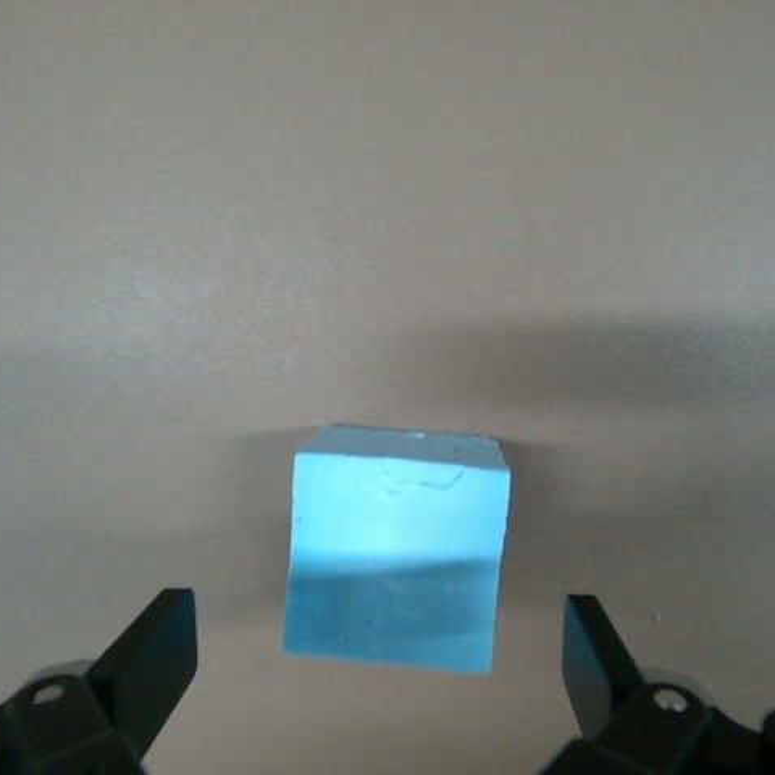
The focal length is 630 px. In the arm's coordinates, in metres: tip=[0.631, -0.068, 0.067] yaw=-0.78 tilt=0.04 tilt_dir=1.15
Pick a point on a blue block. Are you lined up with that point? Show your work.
Blue block: at (394, 549)
Going straight down, the gripper lands at: (382, 624)
Gap right in the picture ~ 0.004 m
Gap up in the picture ~ 0.020 m
Picture right, in the arm's axes = (cos(yaw), sin(yaw)) = (cos(-0.78), sin(-0.78)) = (0.711, -0.703)
Picture up, in the arm's axes = (-sin(yaw), cos(yaw)) = (0.703, 0.711)
Move = gap right * picture right + gap up * picture up = 0.004 * (0.711, -0.703) + 0.020 * (0.703, 0.711) = (0.017, 0.011) m
Goal = tip + move = (0.631, -0.068) + (0.017, 0.011) = (0.648, -0.057) m
Distance to move = sqrt(0.017**2 + 0.011**2) = 0.02025 m
Lined up (within 0.02 m)? 0.02025 >= 0.02, so no
